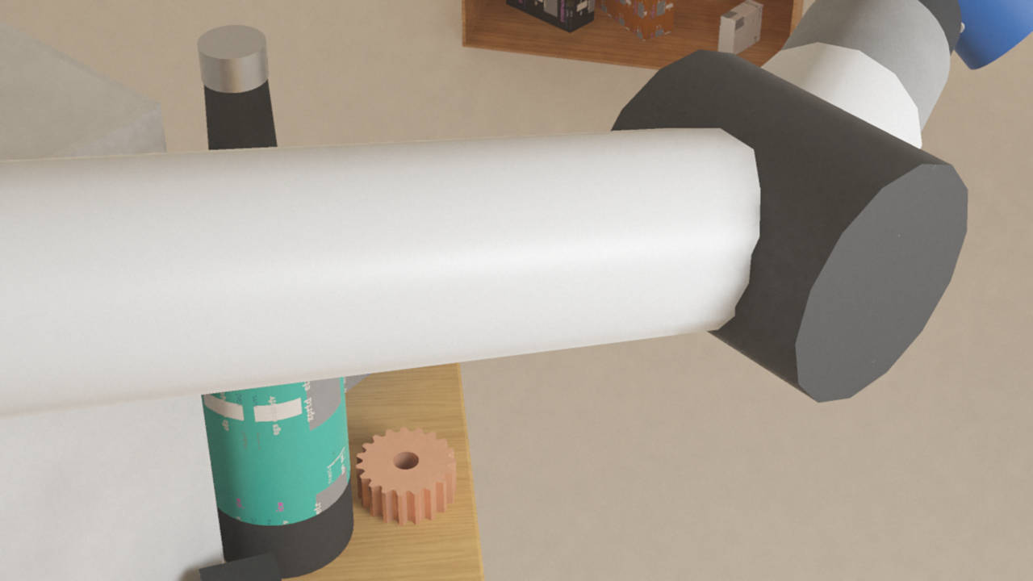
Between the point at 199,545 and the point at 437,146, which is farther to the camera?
the point at 199,545

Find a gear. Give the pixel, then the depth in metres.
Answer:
(406, 476), 0.954 metres

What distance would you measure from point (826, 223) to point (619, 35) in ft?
8.082

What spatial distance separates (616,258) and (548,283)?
26 millimetres

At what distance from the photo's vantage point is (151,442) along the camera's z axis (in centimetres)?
82.0

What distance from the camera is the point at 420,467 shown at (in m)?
0.959

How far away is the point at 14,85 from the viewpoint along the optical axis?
0.749 metres

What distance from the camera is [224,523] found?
0.913 meters

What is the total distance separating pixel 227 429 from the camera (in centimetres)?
86.5

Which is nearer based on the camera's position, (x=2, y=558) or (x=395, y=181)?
(x=395, y=181)

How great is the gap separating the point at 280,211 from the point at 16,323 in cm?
8.2

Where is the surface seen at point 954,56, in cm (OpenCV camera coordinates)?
(73.8, -39.4, 295.9)

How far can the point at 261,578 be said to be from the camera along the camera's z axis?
868 mm

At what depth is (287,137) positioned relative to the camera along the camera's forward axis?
2.751 metres

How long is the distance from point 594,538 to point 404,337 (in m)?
1.571

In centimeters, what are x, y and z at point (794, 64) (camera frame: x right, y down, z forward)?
(10.4, -8.5, 65.9)

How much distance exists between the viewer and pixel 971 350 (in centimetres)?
234.6

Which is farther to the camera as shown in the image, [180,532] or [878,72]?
[180,532]
